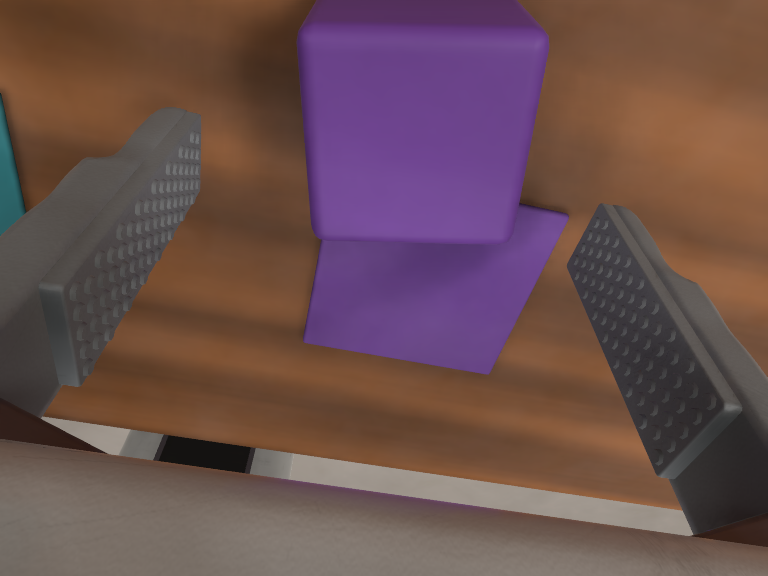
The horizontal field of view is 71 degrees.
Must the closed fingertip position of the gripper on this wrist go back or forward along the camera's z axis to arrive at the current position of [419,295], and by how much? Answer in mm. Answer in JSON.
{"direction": "forward", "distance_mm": 56}

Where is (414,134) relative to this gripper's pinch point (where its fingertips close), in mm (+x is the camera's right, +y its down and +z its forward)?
(2, -8, -31)

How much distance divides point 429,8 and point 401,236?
50 mm

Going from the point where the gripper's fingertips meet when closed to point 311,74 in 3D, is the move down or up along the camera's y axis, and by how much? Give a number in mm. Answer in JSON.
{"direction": "up", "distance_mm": 18}

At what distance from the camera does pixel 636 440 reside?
257 mm

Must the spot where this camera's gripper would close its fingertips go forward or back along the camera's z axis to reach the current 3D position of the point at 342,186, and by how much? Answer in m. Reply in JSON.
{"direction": "back", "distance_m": 0.023}

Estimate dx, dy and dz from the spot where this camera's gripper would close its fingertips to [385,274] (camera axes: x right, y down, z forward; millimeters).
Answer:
(-4, 20, 51)

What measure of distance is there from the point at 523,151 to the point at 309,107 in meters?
0.046

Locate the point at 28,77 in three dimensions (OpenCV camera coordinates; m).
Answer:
(-0.104, -0.061, 0.156)

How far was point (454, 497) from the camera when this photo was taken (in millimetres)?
1750

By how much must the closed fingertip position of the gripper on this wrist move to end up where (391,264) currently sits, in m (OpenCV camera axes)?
(-0.002, 0.016, 0.048)

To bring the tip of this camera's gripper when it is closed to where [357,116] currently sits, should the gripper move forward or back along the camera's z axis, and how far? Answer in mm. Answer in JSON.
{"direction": "back", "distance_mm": 33}

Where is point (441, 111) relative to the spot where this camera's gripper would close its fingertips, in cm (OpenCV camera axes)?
(0.7, -1.2, -3.4)

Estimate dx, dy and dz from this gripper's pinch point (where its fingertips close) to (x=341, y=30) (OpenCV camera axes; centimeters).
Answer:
(-1.2, -2.5, -4.2)

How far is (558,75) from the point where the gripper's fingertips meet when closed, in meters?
0.059

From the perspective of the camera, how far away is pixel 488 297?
0.201 metres

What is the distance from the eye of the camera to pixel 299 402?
24.4 centimetres

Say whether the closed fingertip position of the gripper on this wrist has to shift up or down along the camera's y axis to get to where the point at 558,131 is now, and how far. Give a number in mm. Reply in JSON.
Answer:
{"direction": "up", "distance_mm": 23}

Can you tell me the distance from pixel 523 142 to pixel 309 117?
46 millimetres

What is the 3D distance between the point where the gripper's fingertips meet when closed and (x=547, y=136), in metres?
0.055
